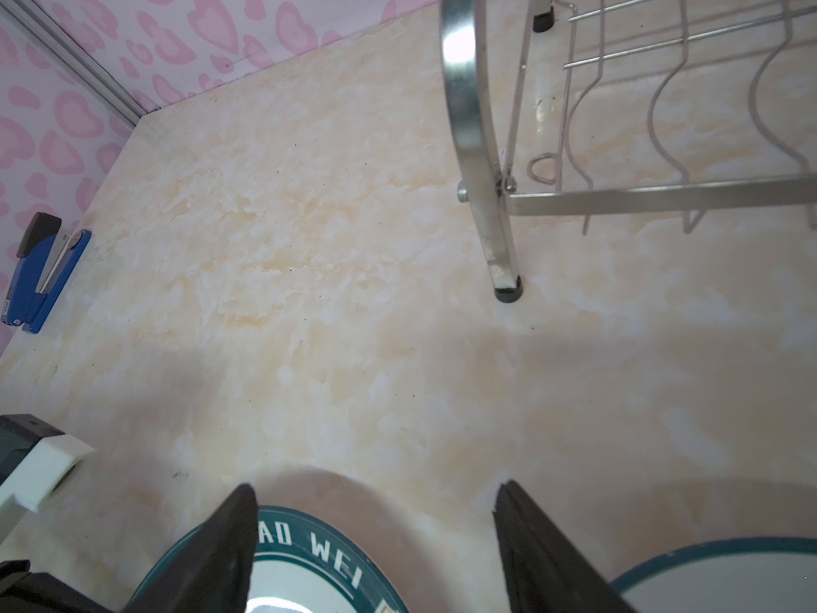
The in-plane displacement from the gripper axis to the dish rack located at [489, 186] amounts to 0.048 m to the right and 0.067 m up.
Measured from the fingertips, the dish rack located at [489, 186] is 0.114 m away.
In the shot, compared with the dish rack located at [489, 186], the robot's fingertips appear lower.
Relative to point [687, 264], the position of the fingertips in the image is lower.
